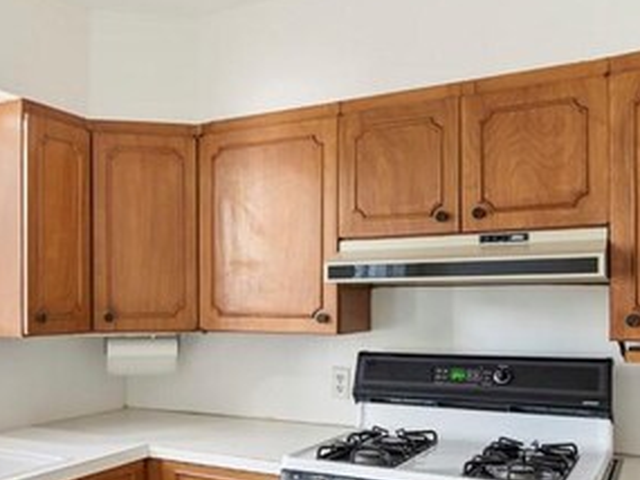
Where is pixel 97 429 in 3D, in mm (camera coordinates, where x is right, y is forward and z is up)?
(-831, 2572, -709)

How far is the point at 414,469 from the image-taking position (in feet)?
6.52

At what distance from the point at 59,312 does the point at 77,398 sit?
1.98 feet

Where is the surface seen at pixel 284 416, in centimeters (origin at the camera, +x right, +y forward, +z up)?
(-15, 284, -70)

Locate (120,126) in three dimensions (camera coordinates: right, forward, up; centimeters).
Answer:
(-76, 269, 43)

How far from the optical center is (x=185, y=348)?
9.97 ft

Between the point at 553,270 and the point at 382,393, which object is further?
the point at 382,393

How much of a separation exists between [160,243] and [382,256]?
0.84 metres

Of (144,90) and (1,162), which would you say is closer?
(1,162)

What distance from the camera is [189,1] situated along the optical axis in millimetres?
2825

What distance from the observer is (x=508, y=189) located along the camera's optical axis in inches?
91.4

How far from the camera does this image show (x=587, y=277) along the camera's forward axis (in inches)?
82.4

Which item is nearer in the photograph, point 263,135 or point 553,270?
point 553,270

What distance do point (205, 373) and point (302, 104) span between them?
116 cm

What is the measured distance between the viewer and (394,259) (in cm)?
238

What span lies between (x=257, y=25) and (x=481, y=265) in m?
1.34

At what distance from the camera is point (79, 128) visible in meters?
2.60

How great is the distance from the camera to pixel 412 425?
8.33 ft

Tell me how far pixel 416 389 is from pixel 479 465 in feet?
1.71

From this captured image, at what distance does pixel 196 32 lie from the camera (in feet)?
9.78

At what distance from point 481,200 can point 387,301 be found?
565mm
